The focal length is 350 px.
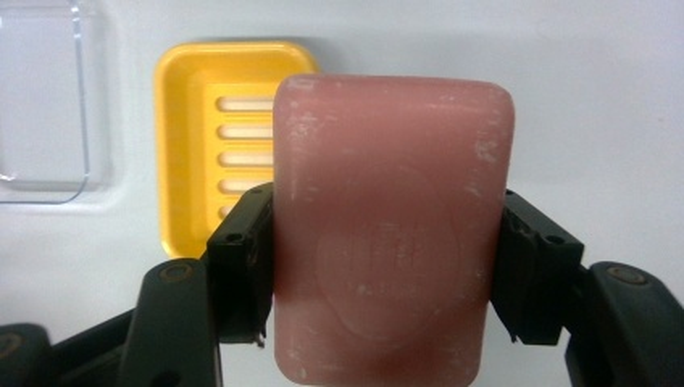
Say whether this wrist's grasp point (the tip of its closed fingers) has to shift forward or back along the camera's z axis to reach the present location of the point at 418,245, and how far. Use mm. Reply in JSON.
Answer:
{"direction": "back", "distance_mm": 43}

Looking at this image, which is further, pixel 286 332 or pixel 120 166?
pixel 120 166

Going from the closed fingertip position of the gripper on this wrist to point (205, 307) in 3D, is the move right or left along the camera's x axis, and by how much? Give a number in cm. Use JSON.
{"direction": "left", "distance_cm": 3.0}

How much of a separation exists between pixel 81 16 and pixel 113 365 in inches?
10.33

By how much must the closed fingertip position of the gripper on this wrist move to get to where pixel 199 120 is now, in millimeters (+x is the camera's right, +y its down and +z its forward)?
(-97, -52, 105)

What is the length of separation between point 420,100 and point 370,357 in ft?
0.176

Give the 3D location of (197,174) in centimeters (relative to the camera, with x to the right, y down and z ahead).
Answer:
(-9.0, -1.1, 22.0)

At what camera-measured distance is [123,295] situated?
25.0 centimetres

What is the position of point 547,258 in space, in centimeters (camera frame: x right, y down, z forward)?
(3.6, 1.2, 6.1)

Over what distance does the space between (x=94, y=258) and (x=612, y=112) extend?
14.13 inches

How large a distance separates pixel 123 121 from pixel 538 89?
0.270 m

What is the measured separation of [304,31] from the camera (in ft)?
0.725

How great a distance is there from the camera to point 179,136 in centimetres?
20.9

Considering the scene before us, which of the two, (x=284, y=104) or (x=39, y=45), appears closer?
(x=284, y=104)

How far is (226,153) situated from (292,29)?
89 mm

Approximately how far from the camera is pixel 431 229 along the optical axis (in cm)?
6.8

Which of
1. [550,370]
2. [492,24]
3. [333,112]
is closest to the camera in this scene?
[333,112]

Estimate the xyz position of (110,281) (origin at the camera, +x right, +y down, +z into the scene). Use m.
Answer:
(-0.166, 0.063, 0.250)

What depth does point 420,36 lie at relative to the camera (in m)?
0.217

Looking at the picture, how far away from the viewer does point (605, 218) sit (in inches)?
8.78

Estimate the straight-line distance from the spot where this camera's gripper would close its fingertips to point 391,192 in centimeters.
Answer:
4.6

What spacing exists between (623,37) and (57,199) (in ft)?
1.261

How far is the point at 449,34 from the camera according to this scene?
216 millimetres

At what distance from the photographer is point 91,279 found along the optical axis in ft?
0.822

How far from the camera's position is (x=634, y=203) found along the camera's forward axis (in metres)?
0.221

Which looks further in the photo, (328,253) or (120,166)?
(120,166)

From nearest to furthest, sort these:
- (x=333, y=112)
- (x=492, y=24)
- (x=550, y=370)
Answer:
(x=333, y=112), (x=492, y=24), (x=550, y=370)
